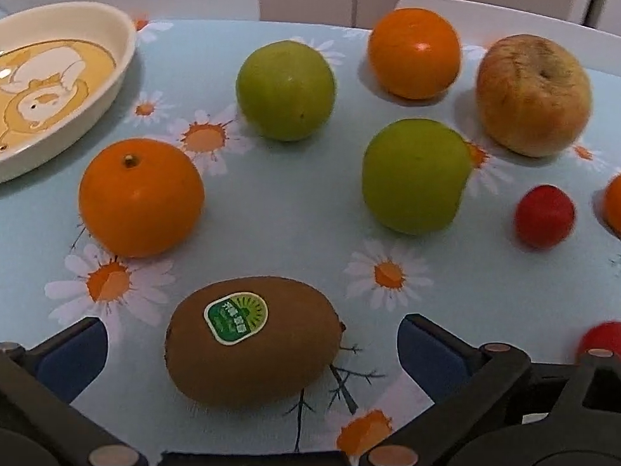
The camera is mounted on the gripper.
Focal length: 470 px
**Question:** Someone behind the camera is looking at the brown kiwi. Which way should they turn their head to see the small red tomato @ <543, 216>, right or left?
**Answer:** right

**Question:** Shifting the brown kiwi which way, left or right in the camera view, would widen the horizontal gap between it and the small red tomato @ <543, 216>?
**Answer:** left

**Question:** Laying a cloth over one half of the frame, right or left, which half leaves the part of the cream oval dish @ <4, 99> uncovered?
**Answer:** right

